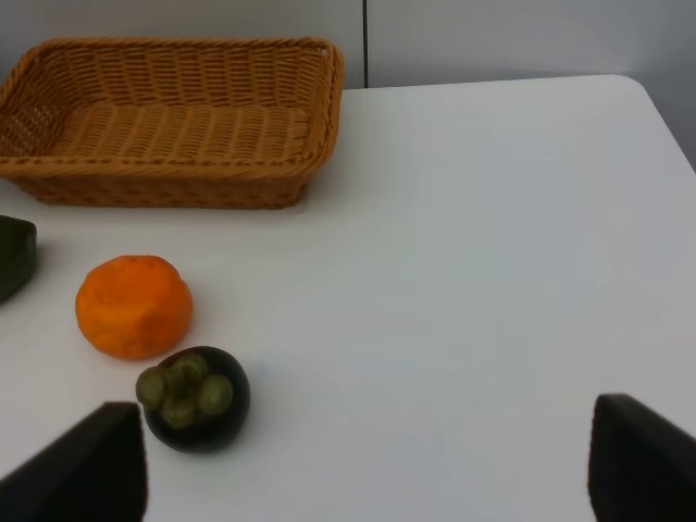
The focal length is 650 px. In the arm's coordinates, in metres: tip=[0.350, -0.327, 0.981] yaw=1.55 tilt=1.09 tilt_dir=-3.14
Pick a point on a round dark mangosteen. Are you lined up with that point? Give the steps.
Round dark mangosteen: at (196, 398)
Spot straight below the gripper: below the picture
Offset right in the picture: about -0.099 m
Offset up in the picture: about 0.130 m
Picture right, in the arm's axes = (cos(yaw), sin(yaw)) = (cos(1.55), sin(1.55)) = (0.021, 1.000)
Picture up, in the arm's axes = (-sin(yaw), cos(yaw)) = (-1.000, 0.021)
Move = offset right * picture right + offset up * picture up = -0.099 * (0.021, 1.000) + 0.130 * (-1.000, 0.021) = (-0.132, -0.096) m
Goal = tip + move = (0.350, -0.327) + (-0.132, -0.096) = (0.218, -0.423) m
Distance to move = sqrt((-0.132)^2 + (-0.096)^2) = 0.163 m
Lined up (within 0.02 m)? 0.163 >= 0.02, so no
